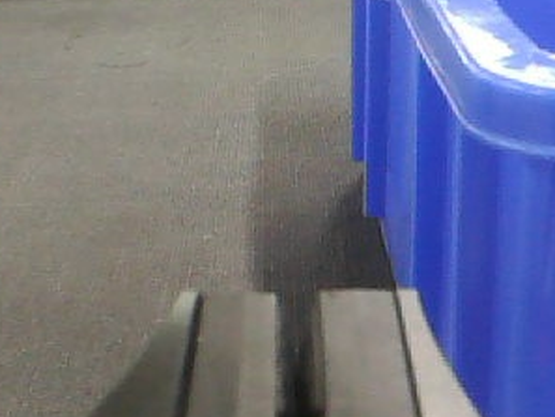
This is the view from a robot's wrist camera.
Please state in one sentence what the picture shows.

The picture shows a gripper's two jaws above a grey-brown surface, beside a blue container with ribbed sides.

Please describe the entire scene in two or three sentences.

A glossy blue container with ribbed sides stands on the right, resting on a plain grey-brown surface and casting a shadow to its left. The two pale jaws of a gripper extend into view from the bottom of the photo. The rest of the surface appears largely empty.

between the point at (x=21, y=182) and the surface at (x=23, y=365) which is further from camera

The point at (x=21, y=182).

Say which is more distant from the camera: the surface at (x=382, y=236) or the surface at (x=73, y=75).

The surface at (x=73, y=75).

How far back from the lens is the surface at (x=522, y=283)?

22 cm.

